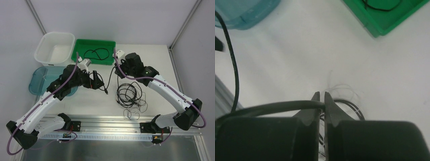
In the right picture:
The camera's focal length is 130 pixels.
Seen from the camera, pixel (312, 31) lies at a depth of 41 centimetres.
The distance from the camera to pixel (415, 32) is 41 centimetres.
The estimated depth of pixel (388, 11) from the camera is 41 centimetres.
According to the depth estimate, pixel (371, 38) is 41 centimetres from the camera.
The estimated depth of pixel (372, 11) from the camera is 41 centimetres.
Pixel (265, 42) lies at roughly 41 centimetres from the camera.
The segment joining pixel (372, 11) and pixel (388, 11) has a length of 5 centimetres.
